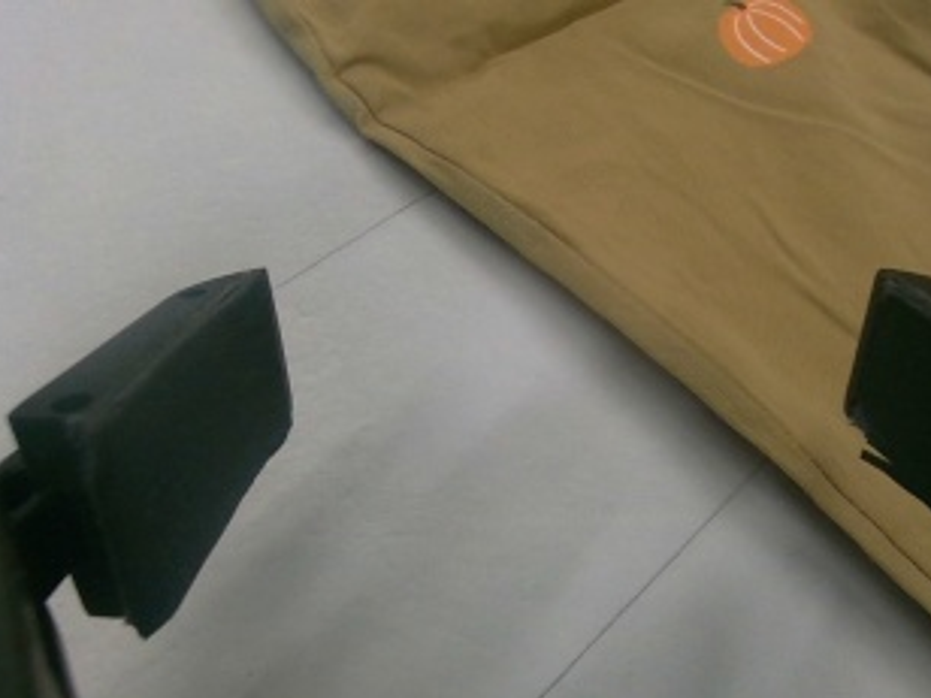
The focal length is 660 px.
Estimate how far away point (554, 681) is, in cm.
11.2
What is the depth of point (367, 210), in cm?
14.9
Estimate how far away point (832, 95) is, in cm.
17.4
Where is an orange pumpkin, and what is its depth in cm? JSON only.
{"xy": [763, 31], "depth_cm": 17.6}
